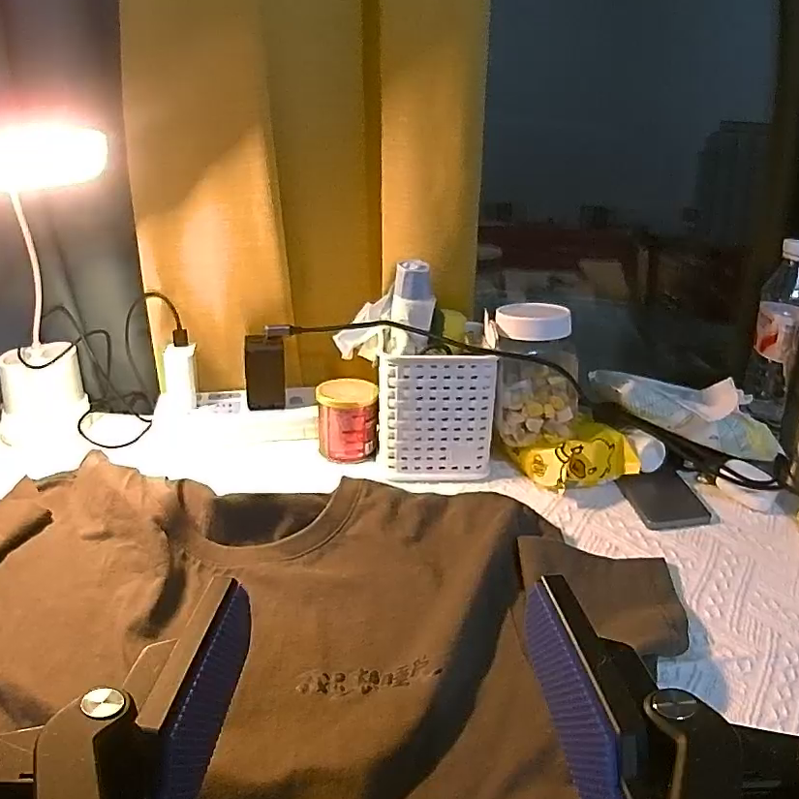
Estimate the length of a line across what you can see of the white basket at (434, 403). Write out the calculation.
Physical size ≈ 9.2 cm
Edge pixels: (380, 417), (492, 417)
Apparent size = 492 - 380 = 112 px
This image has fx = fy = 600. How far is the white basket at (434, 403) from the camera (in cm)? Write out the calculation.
Depth = focal length × physical size / apparent size = 600 × 9.2 / 112 = 49.3 cm
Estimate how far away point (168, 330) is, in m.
0.563
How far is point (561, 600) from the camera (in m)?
0.103
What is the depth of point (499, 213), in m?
0.686
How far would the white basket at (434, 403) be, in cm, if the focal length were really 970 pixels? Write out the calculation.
Depth = focal length × physical size / apparent size = 970 × 9.2 / 112 = 79.7 cm
